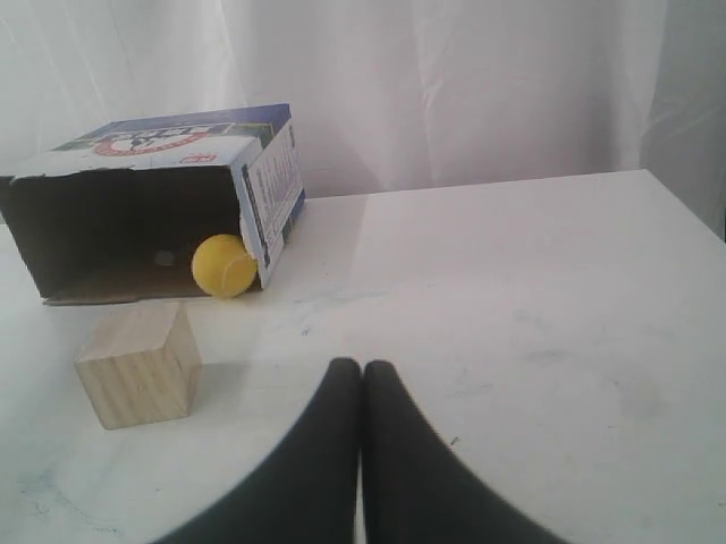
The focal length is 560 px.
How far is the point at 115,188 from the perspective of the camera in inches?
24.92

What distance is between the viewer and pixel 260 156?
48.0 cm

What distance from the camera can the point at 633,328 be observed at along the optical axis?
0.387 m

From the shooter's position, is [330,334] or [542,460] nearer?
[542,460]

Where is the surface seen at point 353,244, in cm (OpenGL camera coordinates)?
(-0.8, 0.5, -56.4)

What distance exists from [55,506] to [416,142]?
1.647 ft

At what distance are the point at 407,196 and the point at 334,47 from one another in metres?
0.183

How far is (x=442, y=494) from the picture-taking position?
0.071 m

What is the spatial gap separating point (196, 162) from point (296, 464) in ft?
1.248

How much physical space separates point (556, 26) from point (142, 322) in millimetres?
481

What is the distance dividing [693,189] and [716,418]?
0.440 m

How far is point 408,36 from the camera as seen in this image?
1.948 feet

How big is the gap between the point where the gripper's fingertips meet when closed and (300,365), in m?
0.304

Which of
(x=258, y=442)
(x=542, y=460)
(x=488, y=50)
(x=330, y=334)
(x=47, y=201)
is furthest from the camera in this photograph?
(x=488, y=50)

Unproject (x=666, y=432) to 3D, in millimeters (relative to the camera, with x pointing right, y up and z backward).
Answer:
(172, -103, -318)

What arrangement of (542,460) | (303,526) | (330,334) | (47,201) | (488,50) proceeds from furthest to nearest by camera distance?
(488,50)
(47,201)
(330,334)
(542,460)
(303,526)

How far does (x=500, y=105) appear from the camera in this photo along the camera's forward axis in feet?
2.074

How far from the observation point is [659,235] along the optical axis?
478 mm

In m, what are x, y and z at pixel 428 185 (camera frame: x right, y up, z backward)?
(0.084, 0.081, -0.706)

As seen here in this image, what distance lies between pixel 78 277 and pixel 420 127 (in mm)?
409

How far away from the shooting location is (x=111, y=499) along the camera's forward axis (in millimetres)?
351

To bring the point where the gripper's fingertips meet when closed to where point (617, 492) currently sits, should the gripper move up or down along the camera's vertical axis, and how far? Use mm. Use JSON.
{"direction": "down", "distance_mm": 96}

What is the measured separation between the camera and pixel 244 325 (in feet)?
1.532

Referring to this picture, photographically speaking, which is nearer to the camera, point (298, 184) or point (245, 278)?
point (245, 278)

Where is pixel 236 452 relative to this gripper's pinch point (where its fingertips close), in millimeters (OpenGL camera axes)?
(-80, -99, -242)

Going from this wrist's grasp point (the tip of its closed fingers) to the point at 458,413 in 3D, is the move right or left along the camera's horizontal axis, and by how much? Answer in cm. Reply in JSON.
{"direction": "right", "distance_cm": 6.2}

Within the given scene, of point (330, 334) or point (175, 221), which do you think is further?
point (175, 221)
